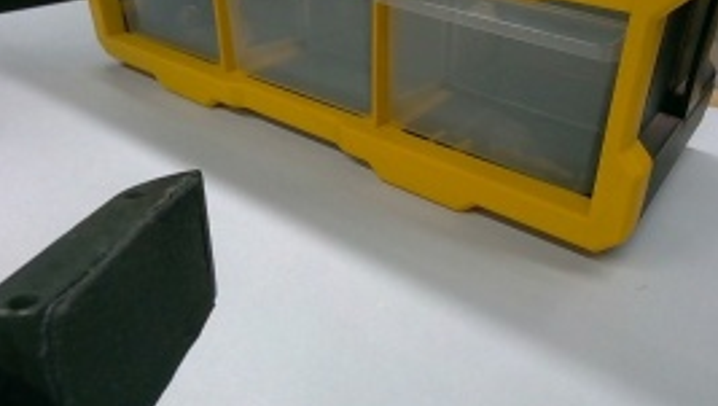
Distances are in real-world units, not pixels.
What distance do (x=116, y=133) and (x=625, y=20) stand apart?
28.5 centimetres

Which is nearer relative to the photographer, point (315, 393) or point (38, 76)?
point (315, 393)

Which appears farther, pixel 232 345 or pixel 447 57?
pixel 447 57

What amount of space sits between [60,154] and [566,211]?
268 mm

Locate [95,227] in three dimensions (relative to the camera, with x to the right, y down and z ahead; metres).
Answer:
(-0.034, 0.003, 0.081)

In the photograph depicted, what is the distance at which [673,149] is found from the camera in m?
0.256

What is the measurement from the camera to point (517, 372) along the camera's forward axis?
200 mm

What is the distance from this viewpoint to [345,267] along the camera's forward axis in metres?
0.250

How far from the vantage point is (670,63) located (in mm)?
227

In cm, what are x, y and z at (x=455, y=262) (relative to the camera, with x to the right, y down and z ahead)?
(4.2, 2.5, 25.0)

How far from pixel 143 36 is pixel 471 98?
0.268 metres

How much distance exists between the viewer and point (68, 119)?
1.220 ft

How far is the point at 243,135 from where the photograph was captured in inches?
13.84

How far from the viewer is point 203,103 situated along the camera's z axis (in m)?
0.384

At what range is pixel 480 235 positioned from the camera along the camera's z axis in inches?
10.44

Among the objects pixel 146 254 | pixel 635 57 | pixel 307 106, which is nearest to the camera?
pixel 146 254

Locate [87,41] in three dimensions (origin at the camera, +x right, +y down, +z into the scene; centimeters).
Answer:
(-22.0, -13.3, 49.6)

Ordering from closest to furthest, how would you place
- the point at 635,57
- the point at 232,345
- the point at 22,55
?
1. the point at 635,57
2. the point at 232,345
3. the point at 22,55

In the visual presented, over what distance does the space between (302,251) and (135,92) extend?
0.214 meters

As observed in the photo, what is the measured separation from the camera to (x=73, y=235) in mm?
80

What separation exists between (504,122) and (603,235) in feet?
0.217

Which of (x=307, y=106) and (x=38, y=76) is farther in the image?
(x=38, y=76)

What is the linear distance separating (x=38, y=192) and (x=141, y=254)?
0.256 m
